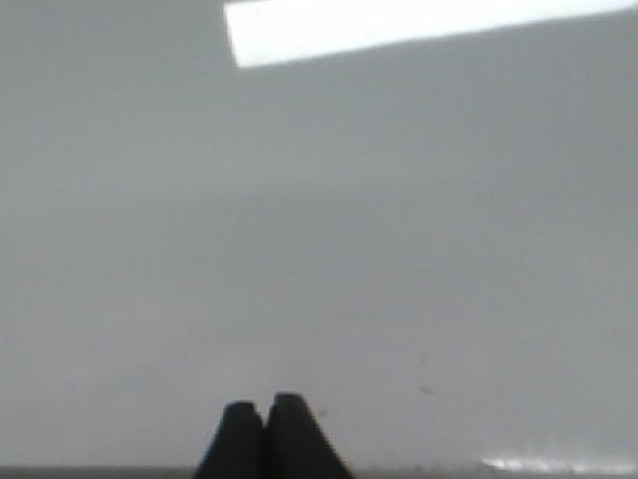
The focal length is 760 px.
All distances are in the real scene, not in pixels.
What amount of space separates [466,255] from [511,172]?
0.077ft

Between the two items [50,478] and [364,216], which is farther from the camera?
[364,216]

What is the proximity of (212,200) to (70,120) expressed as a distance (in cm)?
4.4

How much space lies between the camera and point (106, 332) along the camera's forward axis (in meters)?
0.186

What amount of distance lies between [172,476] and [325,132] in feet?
0.301

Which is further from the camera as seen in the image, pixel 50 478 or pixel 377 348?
pixel 377 348

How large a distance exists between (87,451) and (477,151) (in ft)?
0.385

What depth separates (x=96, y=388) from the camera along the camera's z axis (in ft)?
0.587

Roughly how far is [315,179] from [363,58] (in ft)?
0.109

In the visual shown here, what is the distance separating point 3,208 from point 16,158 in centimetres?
1.3

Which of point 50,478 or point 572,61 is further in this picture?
point 572,61

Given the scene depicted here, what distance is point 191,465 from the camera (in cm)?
16.1

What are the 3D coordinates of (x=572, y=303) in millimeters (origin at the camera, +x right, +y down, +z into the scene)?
(59, 15, 183)

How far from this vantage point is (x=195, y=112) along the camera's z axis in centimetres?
19.6

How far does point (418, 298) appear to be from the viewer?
18.7 cm

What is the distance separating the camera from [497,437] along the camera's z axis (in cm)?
16.0

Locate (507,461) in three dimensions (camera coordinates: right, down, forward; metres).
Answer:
(0.038, 0.045, 0.156)

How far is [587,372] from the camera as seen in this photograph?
170 mm

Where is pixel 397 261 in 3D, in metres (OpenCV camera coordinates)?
(0.019, 0.005, 0.189)

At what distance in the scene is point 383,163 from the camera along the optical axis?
19.3 centimetres

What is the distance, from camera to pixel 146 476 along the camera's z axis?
0.158 meters
